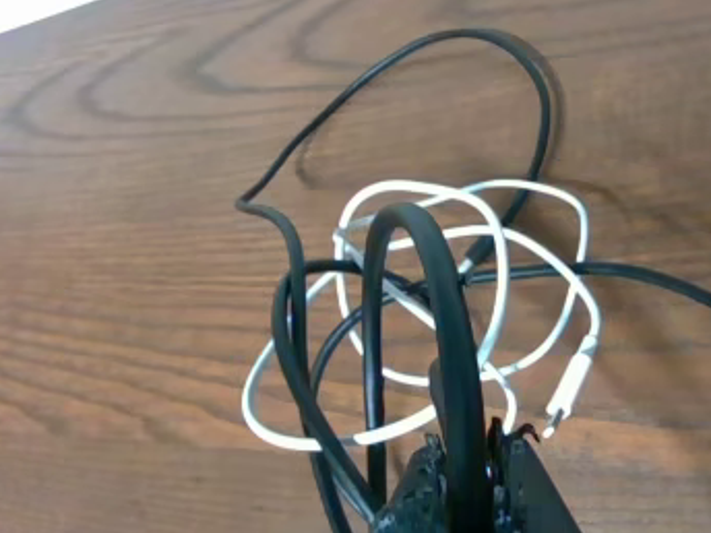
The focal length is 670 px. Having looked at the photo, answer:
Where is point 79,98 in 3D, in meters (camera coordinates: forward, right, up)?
(0.545, -0.207, 0.129)

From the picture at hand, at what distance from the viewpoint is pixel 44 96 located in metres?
0.574

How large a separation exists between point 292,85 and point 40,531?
29.2 cm

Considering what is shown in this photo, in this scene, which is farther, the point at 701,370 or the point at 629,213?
the point at 629,213

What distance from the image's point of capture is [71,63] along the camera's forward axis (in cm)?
57.2

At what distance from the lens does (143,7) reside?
0.543m

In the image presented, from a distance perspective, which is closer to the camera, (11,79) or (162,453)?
(162,453)

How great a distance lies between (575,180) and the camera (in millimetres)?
293

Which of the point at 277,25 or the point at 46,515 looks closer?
the point at 46,515

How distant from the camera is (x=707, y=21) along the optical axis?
28.3cm

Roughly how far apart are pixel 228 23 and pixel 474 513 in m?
0.456

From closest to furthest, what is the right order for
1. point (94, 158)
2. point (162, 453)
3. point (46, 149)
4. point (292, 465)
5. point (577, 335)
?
point (577, 335), point (292, 465), point (162, 453), point (94, 158), point (46, 149)

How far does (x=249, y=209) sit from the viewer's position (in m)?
0.396

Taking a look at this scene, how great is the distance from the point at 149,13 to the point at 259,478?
1.224 feet

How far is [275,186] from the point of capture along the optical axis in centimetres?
39.5

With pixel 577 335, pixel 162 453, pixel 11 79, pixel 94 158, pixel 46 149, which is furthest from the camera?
pixel 11 79

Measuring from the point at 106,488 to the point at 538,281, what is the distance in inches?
10.24

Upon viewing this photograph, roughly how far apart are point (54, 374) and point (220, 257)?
135 millimetres

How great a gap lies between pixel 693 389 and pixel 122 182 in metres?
0.381

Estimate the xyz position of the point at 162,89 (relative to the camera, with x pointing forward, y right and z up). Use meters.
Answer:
(0.490, -0.132, 0.123)

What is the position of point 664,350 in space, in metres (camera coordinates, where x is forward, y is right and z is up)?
(0.247, 0.120, -0.033)

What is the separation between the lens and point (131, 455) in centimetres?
38.3

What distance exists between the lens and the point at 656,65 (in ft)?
0.950
